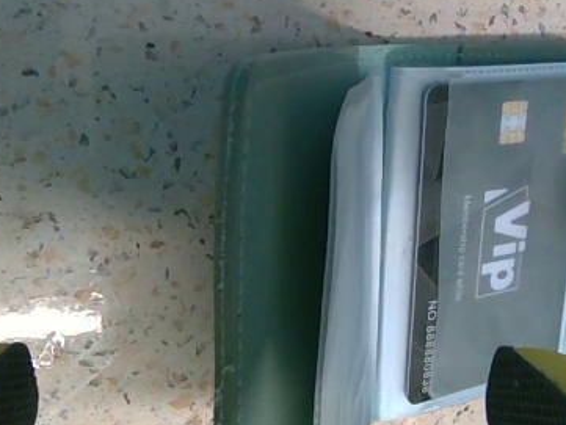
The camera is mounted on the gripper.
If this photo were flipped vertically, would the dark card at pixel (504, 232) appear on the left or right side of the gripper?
right

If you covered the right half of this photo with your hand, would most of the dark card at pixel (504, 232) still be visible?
no

